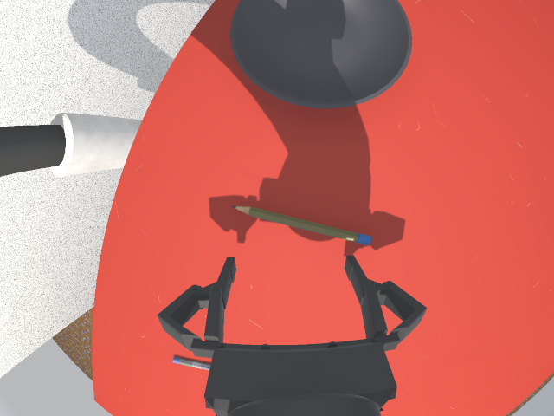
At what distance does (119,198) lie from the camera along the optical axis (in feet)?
0.771

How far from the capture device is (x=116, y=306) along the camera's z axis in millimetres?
282

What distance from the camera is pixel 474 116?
0.153 meters

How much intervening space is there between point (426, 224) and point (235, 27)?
9.08 inches

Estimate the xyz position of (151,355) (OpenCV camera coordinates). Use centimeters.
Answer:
(-20.3, 23.8, 29.4)

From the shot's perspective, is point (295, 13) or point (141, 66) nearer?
point (295, 13)

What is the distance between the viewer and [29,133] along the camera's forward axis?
15.7cm

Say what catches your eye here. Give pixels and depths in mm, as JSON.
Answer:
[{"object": "pencil", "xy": [305, 224], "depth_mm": 195}, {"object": "bowl", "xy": [322, 48], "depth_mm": 164}]

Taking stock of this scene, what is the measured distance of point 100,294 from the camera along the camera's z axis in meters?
0.284

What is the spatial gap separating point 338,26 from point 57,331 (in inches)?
50.41

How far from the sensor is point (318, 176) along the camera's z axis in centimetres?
19.2

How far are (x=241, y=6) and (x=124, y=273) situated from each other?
1.061 feet

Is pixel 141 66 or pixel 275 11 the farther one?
pixel 141 66

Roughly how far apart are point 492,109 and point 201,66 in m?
0.282

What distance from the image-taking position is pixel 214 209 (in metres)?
0.215

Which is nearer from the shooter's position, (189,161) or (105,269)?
(189,161)

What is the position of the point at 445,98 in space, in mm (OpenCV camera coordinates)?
(147, -96, 156)

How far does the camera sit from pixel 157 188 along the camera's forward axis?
0.222 metres
